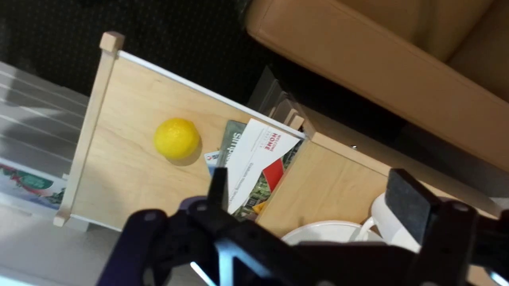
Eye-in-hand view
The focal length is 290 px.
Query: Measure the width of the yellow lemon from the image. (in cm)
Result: 7.1
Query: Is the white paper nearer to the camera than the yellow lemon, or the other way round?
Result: yellow lemon
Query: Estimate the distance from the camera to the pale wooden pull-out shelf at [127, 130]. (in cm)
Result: 51.0
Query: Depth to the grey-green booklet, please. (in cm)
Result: 51.6
